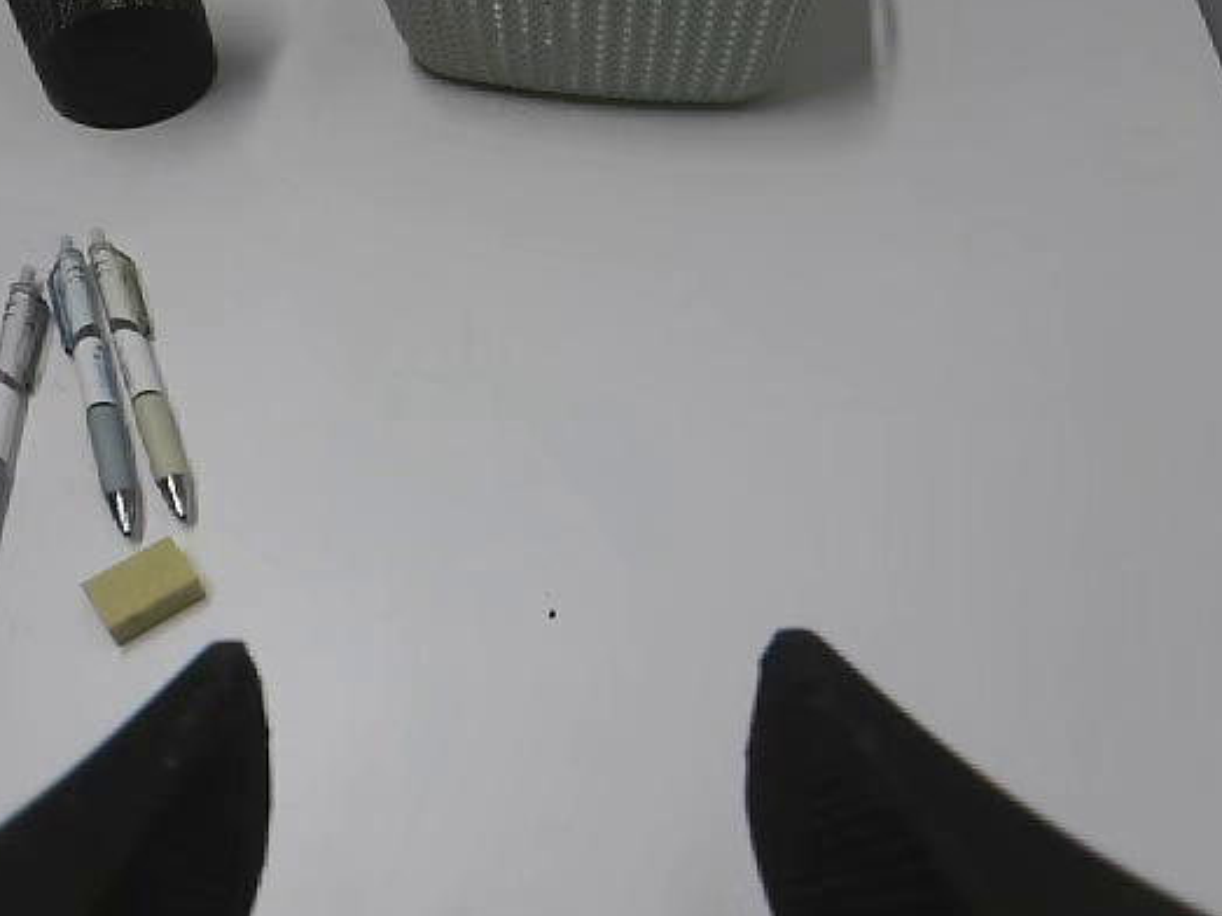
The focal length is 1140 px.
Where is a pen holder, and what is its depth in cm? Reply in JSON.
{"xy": [120, 47], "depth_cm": 45.0}
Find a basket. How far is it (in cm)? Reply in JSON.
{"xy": [613, 36], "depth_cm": 45.3}
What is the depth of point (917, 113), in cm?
47.6
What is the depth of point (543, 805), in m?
0.318
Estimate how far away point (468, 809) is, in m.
0.318
